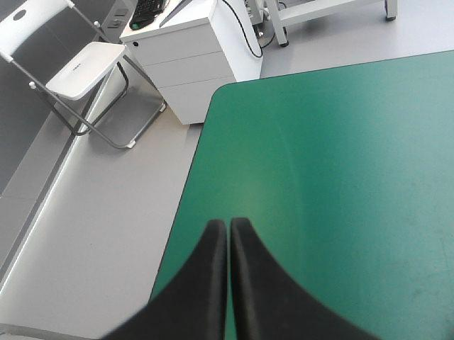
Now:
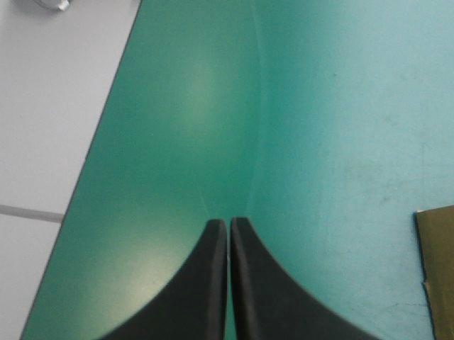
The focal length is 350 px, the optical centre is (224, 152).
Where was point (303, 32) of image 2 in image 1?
[324, 156]
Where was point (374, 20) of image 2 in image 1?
[381, 142]
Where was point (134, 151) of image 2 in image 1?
hidden
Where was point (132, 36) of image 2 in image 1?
[192, 171]
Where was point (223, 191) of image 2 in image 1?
hidden
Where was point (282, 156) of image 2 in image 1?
[320, 258]
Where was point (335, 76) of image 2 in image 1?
[355, 188]
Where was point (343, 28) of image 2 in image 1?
[357, 150]
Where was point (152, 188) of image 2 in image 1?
hidden
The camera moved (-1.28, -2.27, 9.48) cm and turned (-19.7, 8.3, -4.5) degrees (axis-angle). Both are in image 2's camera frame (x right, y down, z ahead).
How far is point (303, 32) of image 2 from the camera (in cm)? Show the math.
Match in image 1: (324, 156)
Lens distortion: small
Corrected for the turn = (324, 156) rotated by (19.7, -8.3, 4.5) degrees = (279, 39)
Disparity in x = 279 − 303 = -24 px
Pixels from centre = 279 − 224 = 55 px
Depth = (focal length × move right − pixels from centre × move ahead) ÷ disparity = (350 × (-1.28) − 55 × 9.48) ÷ (-24) = (-448 − 521.4) ÷ (-24) = -969.4 ÷ (-24) = 40.4 cm
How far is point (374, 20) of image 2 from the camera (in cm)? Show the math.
Match in image 1: (381, 142)
Lens distortion: small
Corrected for the turn = (381, 142) rotated by (19.7, -8.3, 4.5) degrees = (336, 30)
Disparity in x = 336 − 374 = -38 px
Pixels from centre = 336 − 224 = 112 px
Depth = (focal length × move right − pixels from centre × move ahead) ÷ disparity = (350 × (-1.28) − 112 × 9.48) ÷ (-38) = (-448 − 1061.76) ÷ (-38) = -1509.76 ÷ (-38) = 39.7 cm
